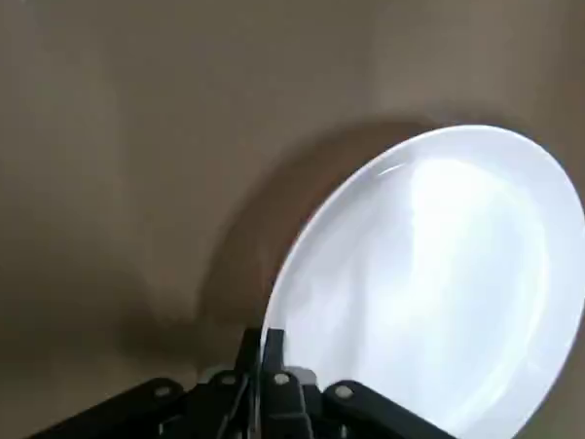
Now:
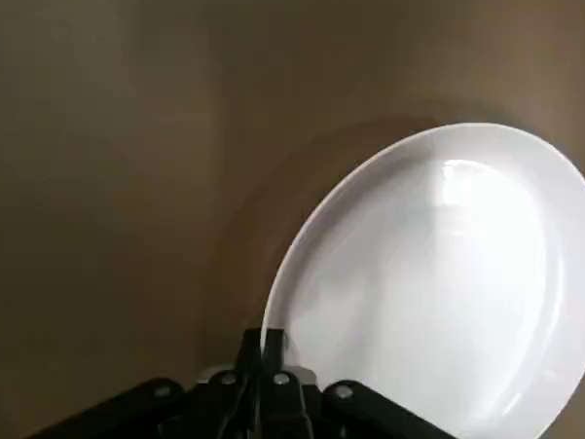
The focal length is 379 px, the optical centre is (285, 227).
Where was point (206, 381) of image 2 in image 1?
on the gripper
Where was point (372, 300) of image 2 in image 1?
[362, 296]
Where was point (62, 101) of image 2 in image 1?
[43, 73]
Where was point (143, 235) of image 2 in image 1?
[131, 226]
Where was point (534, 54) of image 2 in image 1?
[521, 59]
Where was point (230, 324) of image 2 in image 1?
[219, 320]
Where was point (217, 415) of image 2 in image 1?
on the gripper
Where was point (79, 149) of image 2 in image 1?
[61, 129]
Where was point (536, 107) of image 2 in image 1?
[519, 112]
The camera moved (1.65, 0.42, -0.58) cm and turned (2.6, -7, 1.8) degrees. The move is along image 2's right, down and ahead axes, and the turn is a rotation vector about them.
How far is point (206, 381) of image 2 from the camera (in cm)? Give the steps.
In image 1: it moves with the camera, so can't triangulate
Depth ~ 10.8 cm
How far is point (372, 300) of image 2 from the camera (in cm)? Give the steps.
In image 1: (362, 296)
Lens distortion: small
Without the rotation = (362, 296) rotated by (-2.6, 7, -1.8) degrees = (415, 313)
Disparity in x = 415 - 372 = 43 px
Pixels from centre = 415 - 285 = 130 px
Depth = (focal length * move right - pixels from centre * move ahead) / disparity = (379 * 1.65 - 130 * (-0.58)) / 43 = (625.35 - (-75.4)) / 43 = 700.75 / 43 = 16.3 cm
